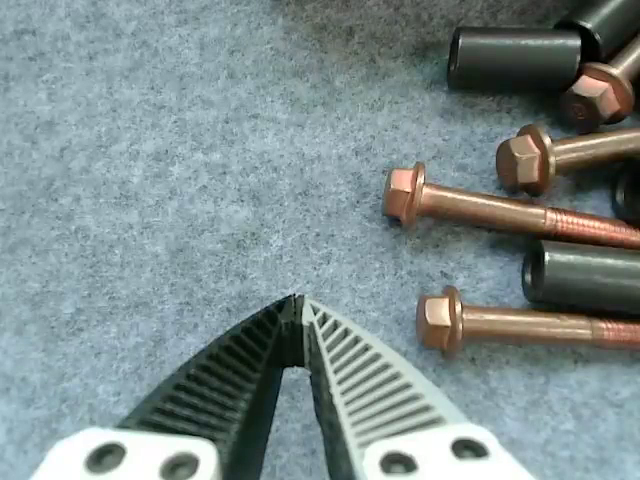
Pixel (519, 95) is at a depth of 13.5 cm.
Pixel (186, 36) is at a depth of 14.9 cm.
Pixel (517, 389) is at a depth of 12.4 cm.
Pixel (531, 375) is at a depth of 12.4 cm.
